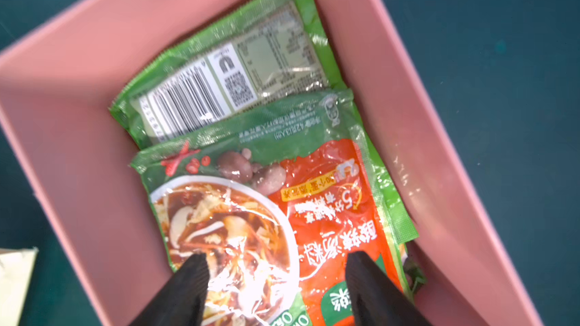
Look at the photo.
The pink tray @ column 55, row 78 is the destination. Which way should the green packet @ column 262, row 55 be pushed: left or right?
left
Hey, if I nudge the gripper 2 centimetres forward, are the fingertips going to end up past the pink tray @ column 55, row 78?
no
